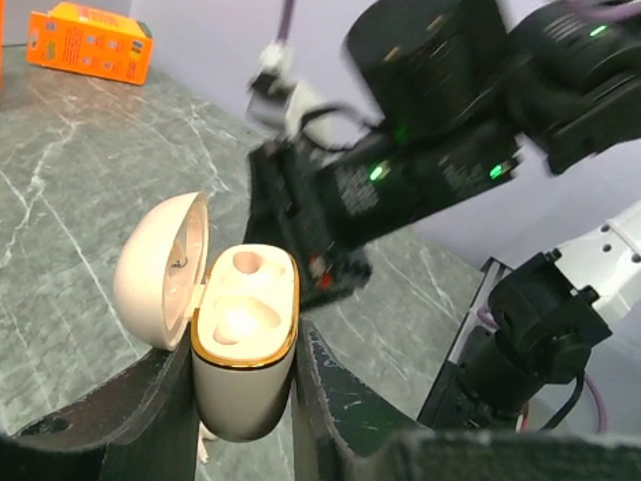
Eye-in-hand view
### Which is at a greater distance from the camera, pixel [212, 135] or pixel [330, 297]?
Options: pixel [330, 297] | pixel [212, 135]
pixel [212, 135]

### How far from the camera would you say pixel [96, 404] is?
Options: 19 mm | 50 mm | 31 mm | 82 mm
82 mm

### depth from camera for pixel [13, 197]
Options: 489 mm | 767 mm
489 mm

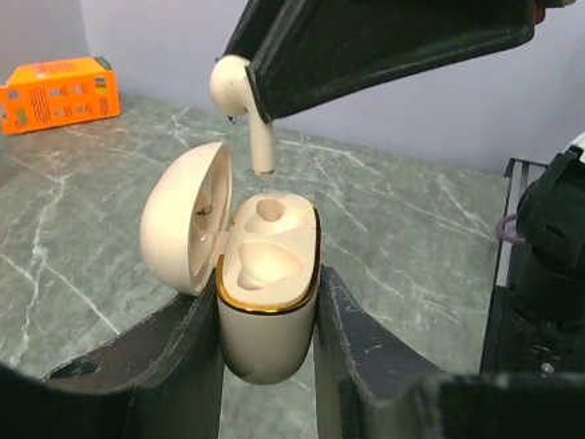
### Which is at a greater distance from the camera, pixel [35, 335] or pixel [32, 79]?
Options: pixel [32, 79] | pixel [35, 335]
pixel [32, 79]

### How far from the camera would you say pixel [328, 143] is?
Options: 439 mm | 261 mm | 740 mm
740 mm

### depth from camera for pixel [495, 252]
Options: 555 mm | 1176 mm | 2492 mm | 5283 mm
555 mm

